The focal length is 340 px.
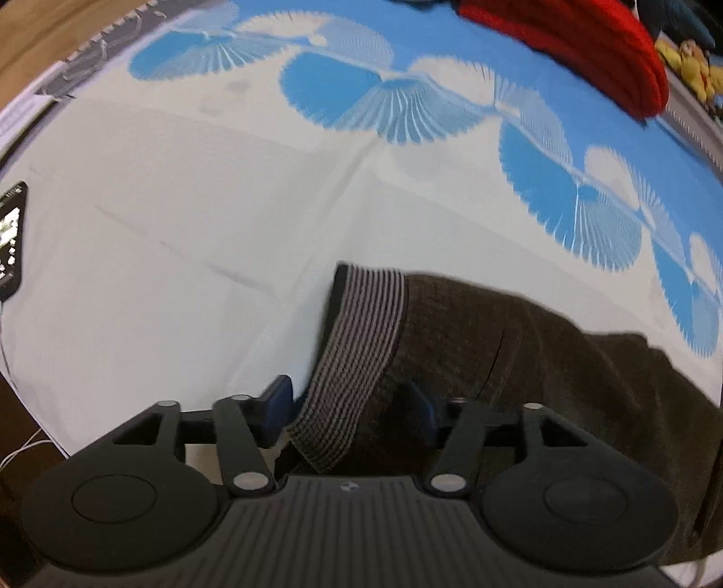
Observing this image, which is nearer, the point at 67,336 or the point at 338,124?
the point at 67,336

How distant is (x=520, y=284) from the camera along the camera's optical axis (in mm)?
282

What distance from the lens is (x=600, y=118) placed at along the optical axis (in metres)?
0.46

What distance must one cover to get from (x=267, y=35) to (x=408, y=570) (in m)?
0.58

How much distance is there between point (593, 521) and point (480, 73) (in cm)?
57.4

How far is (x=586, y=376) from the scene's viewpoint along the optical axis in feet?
0.62

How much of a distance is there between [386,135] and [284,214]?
146 mm

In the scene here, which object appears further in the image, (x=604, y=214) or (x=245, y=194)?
(x=604, y=214)

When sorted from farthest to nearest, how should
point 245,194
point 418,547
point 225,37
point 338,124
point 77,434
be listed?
point 225,37 → point 338,124 → point 245,194 → point 77,434 → point 418,547

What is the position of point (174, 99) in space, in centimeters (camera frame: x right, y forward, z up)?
(-21.6, 31.0, 24.7)

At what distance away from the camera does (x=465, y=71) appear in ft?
1.34

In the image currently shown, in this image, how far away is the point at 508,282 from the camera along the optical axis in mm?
280

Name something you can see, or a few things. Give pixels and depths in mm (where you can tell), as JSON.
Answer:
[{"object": "bedsheet", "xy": [181, 204], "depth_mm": 261}, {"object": "phone", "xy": [11, 240]}, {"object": "grey-and-black striped waistband", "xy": [362, 335]}, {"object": "pants", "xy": [520, 344], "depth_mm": 186}]

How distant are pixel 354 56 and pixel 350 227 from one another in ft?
0.98

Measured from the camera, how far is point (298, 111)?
0.32 m

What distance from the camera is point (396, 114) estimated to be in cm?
33.8

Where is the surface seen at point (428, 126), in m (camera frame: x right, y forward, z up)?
(0.084, 0.338, 0.201)

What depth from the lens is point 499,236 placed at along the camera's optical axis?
0.30 metres
